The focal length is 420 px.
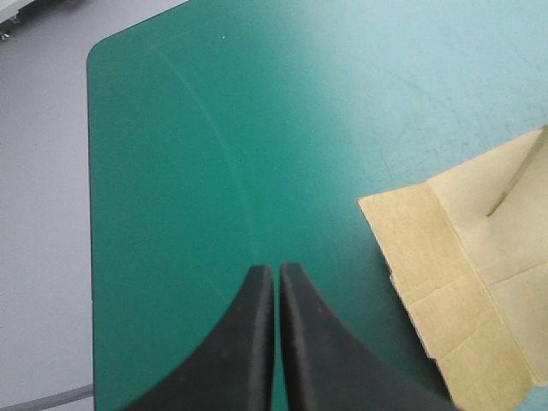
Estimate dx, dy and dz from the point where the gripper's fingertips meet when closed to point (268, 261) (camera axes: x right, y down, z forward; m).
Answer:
(-0.004, 0.048, 0.313)

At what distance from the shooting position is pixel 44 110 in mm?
1891

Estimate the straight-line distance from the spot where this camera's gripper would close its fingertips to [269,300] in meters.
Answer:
0.024

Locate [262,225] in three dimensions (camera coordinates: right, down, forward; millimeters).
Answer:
(-9, 44, 448)

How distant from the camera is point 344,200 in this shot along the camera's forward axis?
0.428m

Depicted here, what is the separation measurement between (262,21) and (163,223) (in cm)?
28.2

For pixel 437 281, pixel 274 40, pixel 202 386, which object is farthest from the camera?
pixel 274 40

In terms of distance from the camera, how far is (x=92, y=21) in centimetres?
198.7

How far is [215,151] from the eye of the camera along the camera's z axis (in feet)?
1.640

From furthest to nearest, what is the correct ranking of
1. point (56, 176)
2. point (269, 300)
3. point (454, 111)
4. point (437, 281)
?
point (56, 176), point (454, 111), point (437, 281), point (269, 300)

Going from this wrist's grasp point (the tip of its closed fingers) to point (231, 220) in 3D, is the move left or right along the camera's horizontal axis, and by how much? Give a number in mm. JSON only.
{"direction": "left", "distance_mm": 44}

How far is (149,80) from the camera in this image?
1.884 feet

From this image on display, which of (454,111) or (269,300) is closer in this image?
(269,300)

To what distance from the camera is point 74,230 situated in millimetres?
1590

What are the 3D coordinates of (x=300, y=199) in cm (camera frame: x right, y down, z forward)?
(3.2, 1.5, 44.4)

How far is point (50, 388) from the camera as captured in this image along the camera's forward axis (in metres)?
1.384

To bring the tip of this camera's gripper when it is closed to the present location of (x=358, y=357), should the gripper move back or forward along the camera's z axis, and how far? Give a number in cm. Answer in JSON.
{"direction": "back", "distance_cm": 4.7}

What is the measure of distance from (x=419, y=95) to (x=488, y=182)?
11.3cm

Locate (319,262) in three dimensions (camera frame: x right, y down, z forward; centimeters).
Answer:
(4.8, 7.7, 41.6)

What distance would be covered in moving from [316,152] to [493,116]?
0.172 m

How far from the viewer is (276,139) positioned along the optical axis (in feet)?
1.564

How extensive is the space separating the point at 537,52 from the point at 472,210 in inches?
6.68

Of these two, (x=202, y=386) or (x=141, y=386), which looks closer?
(x=202, y=386)

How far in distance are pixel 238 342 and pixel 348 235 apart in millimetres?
347

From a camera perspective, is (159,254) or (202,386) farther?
(159,254)

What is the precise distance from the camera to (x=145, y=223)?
0.498 metres

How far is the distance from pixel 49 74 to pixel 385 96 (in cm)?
193.8
